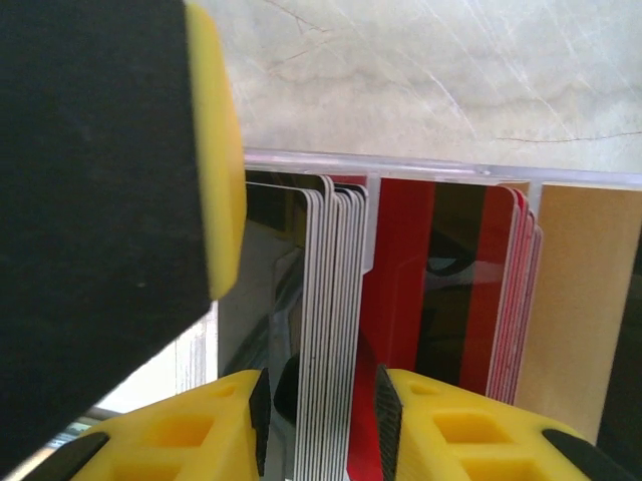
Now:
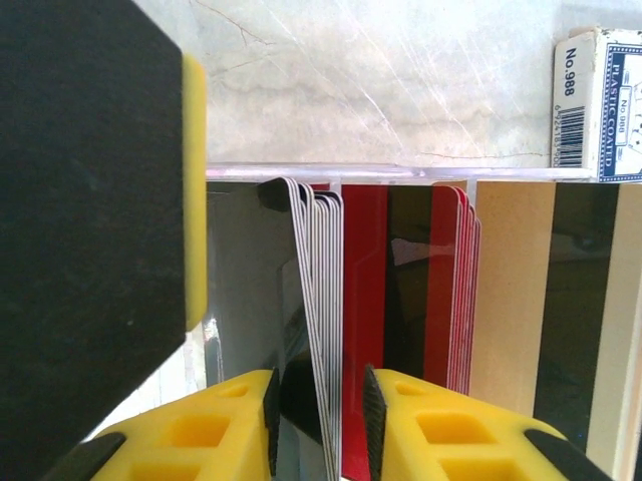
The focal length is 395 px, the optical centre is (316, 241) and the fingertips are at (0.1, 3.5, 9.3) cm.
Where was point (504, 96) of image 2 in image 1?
[603, 66]
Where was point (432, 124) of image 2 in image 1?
[511, 105]
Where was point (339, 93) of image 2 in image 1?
[401, 78]
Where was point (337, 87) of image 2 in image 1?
[399, 71]
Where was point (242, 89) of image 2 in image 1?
[298, 80]
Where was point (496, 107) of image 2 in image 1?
[592, 80]
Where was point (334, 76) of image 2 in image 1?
[396, 59]
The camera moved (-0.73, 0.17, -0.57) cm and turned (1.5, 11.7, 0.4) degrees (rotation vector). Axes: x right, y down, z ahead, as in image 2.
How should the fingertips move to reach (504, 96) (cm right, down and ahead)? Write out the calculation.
Same point in image 1: (603, 66)
Lens distortion: small, but the shift is too small to rely on once the turn is undone
Depth by eye ≈ 16.2 cm
Right of the camera = (x - centre x) * depth / focal length = (504 - 316) * 16.2 / 395 = 7.7 cm
Down from the camera = (y - centre y) * depth / focal length = (96 - 241) * 16.2 / 395 = -5.9 cm
From the fingertips = (right, down, depth) - fingertips = (7.7, -5.9, 16.2) - (0.1, 3.5, 9.3) = (7.6, -9.4, 6.9) cm
Between the fingers? no
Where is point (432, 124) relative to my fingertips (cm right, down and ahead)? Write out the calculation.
Same point in image 1: (511, 105)
Lens distortion: small
Corrected for the turn = (511, 105) rotated by (-1.5, -11.7, -0.4) degrees = (417, 125)
Parallax in x = 417 - 432 = -15 px
Pixels from centre = 417 - 316 = 101 px
Depth = (focal length * move right - pixels from centre * move ahead) / parallax = (395 * (-0.73) - 101 * (-0.57)) / (-15) = (-288.35 - (-57.57)) / (-15) = -230.78 / (-15) = 15.4 cm
Right of the camera = (x - centre x) * depth / focal length = (432 - 316) * 15.4 / 395 = 4.5 cm
Down from the camera = (y - centre y) * depth / focal length = (124 - 241) * 15.4 / 395 = -4.6 cm
From the fingertips = (right, down, depth) - fingertips = (4.5, -4.6, 15.4) - (0.1, 3.5, 9.3) = (4.4, -8.1, 6.1) cm
Between the fingers? no
